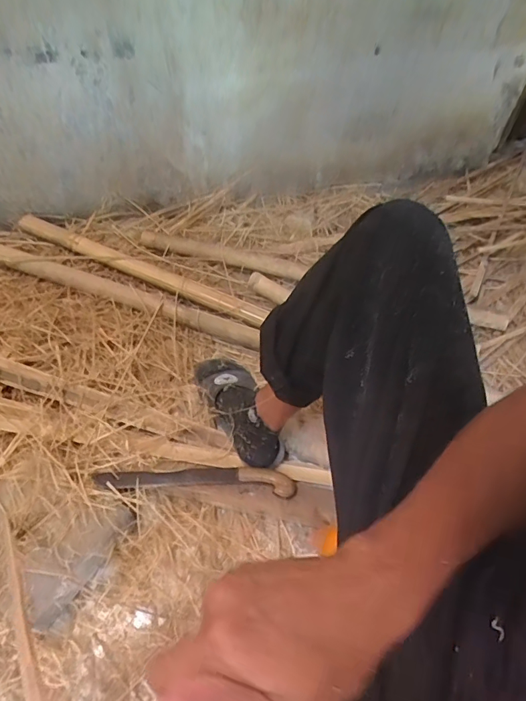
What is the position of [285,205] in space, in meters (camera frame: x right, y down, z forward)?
(0.059, -0.382, 1.185)

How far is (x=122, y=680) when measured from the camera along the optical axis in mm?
641

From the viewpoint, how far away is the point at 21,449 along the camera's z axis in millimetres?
757

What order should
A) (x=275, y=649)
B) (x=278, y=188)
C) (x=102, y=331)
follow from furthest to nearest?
(x=278, y=188), (x=102, y=331), (x=275, y=649)

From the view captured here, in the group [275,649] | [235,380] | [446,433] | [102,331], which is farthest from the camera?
[102,331]

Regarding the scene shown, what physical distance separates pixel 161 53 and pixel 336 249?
2.206ft

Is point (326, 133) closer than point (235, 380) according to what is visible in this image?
No

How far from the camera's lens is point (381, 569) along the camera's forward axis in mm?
241

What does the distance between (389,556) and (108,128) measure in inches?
39.11

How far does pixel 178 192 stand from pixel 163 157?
90 millimetres

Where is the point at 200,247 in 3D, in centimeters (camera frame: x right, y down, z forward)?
(-14.6, -24.1, 105.0)

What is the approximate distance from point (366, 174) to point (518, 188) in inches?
15.86

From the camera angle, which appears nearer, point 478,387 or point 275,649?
point 275,649

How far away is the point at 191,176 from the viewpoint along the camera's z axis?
1083 millimetres

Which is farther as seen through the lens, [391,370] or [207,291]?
[207,291]

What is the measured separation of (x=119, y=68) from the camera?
2.848ft

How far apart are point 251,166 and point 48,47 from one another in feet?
1.74

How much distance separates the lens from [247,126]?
1087 mm

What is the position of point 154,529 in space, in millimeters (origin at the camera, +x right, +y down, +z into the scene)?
(-176, 290, 728)

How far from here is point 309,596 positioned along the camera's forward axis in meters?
0.23

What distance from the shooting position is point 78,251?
3.354ft

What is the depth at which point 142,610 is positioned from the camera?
2.236 feet

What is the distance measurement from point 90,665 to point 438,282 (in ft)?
2.32
